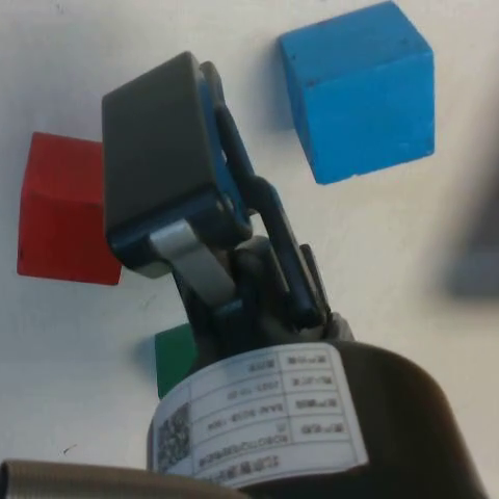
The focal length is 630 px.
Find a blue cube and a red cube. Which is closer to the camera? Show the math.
Blue cube: at (359, 90), depth ≈ 24.5 cm
Red cube: at (64, 220), depth ≈ 28.1 cm
Depths: 24.5 < 28.1
Closer to the camera: blue cube
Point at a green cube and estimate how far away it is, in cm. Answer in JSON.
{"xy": [174, 357], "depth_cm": 39.1}
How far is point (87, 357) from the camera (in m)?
0.422
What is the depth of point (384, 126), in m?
0.256
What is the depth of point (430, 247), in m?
0.371
